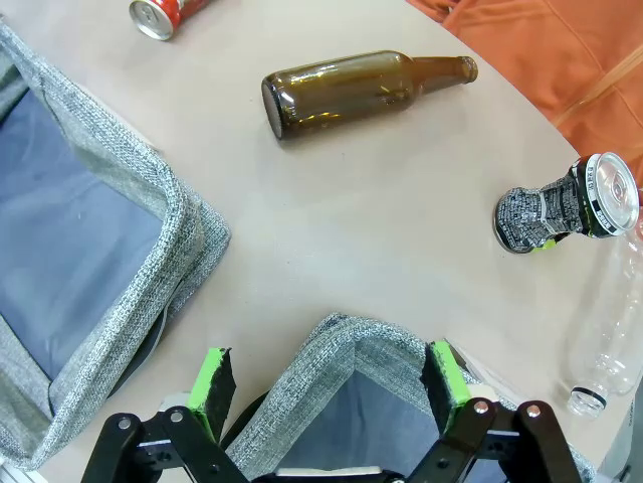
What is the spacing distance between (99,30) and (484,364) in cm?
48.5

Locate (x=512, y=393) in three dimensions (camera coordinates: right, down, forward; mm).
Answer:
(170, 129, 276)

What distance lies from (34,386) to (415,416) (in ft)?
1.004

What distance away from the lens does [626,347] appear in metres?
0.308

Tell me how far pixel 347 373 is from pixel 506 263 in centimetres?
17.2

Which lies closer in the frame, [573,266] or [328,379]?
[328,379]

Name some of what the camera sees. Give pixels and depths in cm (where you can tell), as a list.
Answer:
- fallen brown bottle (362, 90): 25.1 cm
- clear plastic bottle (609, 321)
- dark can (563, 211): 22.1 cm

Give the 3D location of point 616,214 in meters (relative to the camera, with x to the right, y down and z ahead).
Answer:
(0.189, -0.022, 0.178)

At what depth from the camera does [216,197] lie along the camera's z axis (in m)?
0.266

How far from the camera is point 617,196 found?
0.180 metres

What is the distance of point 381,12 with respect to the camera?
321 mm

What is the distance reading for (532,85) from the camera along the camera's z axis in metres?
0.326

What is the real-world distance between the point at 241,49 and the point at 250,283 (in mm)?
208

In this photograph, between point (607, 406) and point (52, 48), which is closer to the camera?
point (52, 48)

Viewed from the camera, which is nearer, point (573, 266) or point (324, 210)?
point (324, 210)

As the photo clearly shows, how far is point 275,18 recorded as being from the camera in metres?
0.300

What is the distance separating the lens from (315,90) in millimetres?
241

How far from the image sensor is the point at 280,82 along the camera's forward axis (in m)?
0.235
